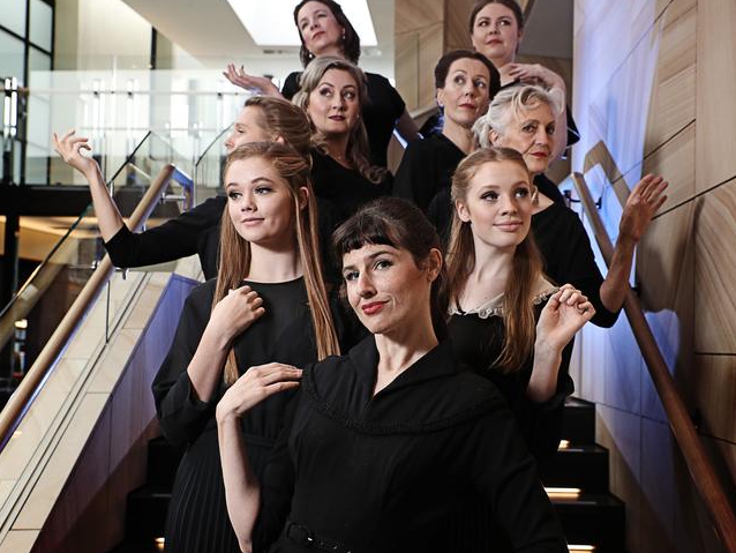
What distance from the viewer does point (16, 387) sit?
3605 mm

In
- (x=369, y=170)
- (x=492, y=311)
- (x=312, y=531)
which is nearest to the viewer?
(x=312, y=531)

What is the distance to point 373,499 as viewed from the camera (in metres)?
1.59

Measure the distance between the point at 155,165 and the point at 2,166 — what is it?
253 inches

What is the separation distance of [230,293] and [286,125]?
0.77m

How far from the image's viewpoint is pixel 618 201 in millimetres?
4479

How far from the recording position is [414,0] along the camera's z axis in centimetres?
783

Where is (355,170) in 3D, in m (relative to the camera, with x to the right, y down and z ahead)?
(-0.04, -0.36, 3.22)

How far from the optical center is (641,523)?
3.75 m

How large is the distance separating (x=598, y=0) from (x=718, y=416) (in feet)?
10.4

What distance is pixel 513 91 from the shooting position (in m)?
2.91

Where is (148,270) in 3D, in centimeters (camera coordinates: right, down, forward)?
(-115, -3, 498)

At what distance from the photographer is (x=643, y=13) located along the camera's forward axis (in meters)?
4.24

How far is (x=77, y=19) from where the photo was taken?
54.0 ft

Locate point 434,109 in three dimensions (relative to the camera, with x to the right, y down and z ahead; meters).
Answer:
(0.42, -1.06, 6.01)

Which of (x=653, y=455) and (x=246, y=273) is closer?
(x=246, y=273)

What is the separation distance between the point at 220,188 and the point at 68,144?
447 centimetres

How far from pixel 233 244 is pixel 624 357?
105 inches

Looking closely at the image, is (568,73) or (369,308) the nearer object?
(369,308)

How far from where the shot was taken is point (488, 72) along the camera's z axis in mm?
3493

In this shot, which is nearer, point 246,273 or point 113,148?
point 246,273

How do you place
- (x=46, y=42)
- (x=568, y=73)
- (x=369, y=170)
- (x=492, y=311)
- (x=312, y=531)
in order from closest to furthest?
(x=312, y=531) → (x=492, y=311) → (x=369, y=170) → (x=568, y=73) → (x=46, y=42)

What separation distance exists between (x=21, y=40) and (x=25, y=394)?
13473 mm
